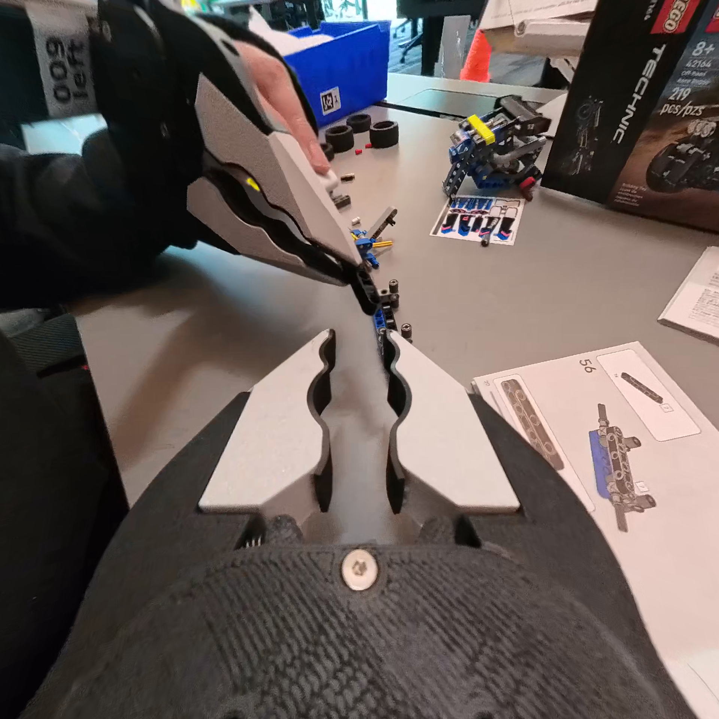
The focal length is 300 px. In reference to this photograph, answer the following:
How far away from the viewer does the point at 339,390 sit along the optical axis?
21.2 cm

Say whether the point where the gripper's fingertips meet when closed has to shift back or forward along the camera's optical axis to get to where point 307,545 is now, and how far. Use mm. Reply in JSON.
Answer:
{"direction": "back", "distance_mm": 100}

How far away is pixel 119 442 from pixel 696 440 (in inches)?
13.67

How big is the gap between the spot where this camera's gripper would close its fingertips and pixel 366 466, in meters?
0.081

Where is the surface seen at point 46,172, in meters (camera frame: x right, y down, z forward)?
(-0.251, -0.150, 0.242)

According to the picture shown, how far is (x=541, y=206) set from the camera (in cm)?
30.9

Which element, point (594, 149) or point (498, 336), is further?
point (594, 149)

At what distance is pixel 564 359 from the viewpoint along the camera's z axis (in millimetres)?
193

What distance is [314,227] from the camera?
139mm

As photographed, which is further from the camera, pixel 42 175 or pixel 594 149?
pixel 594 149

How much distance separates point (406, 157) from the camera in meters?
0.423

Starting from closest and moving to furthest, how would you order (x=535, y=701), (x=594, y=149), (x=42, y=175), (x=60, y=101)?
(x=535, y=701), (x=60, y=101), (x=42, y=175), (x=594, y=149)

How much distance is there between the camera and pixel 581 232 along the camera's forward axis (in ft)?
0.907

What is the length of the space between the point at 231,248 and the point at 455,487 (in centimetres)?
16.6

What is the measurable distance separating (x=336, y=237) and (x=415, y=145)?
405 mm

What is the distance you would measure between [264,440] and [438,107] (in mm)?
662

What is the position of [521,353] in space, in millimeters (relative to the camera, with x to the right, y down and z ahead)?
(112, -4, 208)

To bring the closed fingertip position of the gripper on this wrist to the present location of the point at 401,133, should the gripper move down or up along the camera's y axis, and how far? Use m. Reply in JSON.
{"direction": "up", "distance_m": 0.345}

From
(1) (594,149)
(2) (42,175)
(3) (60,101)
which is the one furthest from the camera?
(1) (594,149)

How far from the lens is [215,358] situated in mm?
246

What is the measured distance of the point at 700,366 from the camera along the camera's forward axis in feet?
0.607

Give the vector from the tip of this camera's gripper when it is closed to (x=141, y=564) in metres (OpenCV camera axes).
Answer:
(-0.039, 0.051, -0.099)

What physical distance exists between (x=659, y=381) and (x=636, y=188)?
0.199 m

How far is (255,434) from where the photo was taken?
79mm

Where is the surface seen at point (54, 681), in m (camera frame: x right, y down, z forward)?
(-0.042, 0.044, 0.042)

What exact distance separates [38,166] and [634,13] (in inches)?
18.26

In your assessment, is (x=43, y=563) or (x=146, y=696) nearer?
(x=146, y=696)
